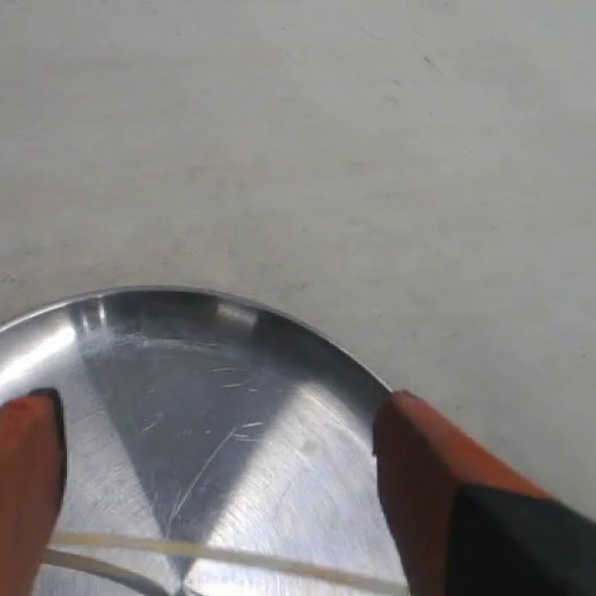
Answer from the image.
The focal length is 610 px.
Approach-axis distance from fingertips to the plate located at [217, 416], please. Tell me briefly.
That'd be 4.9 inches.
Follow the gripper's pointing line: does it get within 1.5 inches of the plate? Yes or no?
no
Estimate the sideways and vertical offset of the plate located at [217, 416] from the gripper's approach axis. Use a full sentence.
The gripper should go 0.1 inches to the left and 3.1 inches down.
